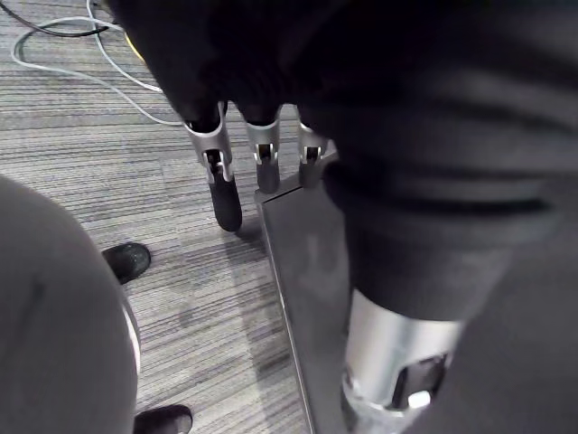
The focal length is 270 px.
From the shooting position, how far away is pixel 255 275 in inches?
25.31

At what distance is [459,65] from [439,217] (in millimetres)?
23

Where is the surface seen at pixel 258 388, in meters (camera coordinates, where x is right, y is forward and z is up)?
(-0.087, 0.633, -0.375)

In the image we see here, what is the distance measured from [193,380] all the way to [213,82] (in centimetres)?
64.0

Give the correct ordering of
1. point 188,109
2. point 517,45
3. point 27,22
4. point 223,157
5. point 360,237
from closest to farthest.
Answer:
point 517,45, point 360,237, point 188,109, point 223,157, point 27,22

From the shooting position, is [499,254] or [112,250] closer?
[499,254]

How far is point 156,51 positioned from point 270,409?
747 millimetres

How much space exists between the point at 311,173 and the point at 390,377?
0.131 metres

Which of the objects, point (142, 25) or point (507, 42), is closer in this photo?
point (507, 42)

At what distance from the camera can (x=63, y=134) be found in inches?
19.15

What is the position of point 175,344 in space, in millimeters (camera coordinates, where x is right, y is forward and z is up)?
(-245, 556, -242)

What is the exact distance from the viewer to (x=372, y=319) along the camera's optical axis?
64mm

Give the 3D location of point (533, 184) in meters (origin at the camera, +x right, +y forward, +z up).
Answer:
(0.038, 0.044, 0.007)

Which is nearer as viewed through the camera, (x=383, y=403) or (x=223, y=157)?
(x=383, y=403)

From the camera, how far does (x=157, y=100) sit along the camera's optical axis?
0.563 metres

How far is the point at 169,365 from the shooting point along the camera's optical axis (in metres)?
0.548

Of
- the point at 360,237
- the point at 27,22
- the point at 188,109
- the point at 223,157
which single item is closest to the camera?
the point at 360,237

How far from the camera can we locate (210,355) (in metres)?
0.587

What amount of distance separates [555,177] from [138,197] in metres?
0.606

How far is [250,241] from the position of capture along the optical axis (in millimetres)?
642

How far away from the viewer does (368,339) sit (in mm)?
67

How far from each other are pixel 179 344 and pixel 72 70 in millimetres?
556

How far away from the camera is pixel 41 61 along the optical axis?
47.3cm
